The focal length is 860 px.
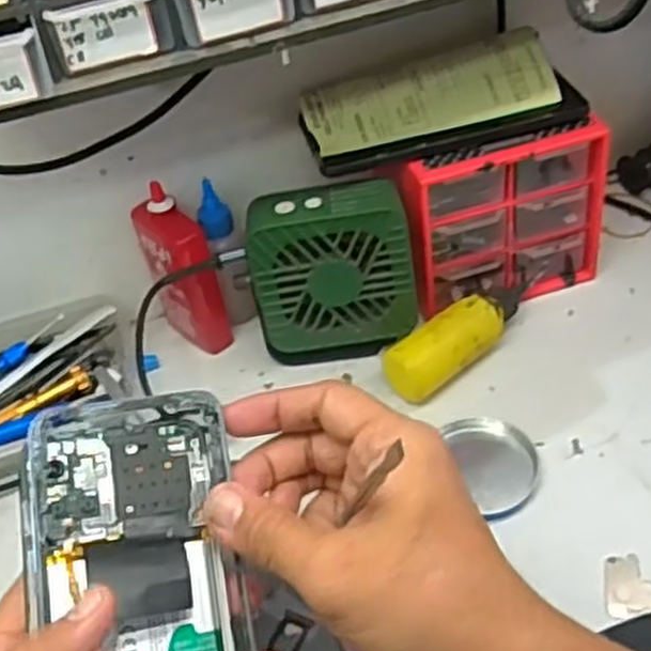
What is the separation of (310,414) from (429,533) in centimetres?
7.9

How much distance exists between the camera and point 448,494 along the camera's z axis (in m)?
0.319

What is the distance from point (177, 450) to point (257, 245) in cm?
17.0

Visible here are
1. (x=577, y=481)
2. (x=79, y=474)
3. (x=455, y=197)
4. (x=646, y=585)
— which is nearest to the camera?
(x=79, y=474)

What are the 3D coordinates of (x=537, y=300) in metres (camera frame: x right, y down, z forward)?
(0.144, -0.017, 0.579)

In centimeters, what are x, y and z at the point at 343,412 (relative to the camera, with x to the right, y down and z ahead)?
(0.7, 3.5, 35.1)

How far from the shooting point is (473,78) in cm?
51.9

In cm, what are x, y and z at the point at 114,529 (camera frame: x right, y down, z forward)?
(-8.2, 7.9, 34.5)

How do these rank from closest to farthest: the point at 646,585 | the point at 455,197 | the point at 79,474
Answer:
the point at 79,474 < the point at 646,585 < the point at 455,197

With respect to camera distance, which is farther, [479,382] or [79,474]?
[479,382]

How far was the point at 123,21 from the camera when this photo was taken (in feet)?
1.198

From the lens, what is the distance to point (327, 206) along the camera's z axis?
49.8 cm

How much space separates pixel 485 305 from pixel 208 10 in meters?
0.256

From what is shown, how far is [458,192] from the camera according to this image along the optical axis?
0.535 meters

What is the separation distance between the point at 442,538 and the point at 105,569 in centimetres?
12.6

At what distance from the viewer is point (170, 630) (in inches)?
13.29

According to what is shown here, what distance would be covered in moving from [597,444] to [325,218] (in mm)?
201

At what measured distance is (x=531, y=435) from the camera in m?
0.500

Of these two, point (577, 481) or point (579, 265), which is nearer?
point (577, 481)

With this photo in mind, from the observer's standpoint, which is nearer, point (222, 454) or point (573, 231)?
point (222, 454)

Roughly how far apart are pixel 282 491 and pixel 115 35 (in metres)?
0.209

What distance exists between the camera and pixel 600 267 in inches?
23.34

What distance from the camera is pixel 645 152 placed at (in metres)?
0.644
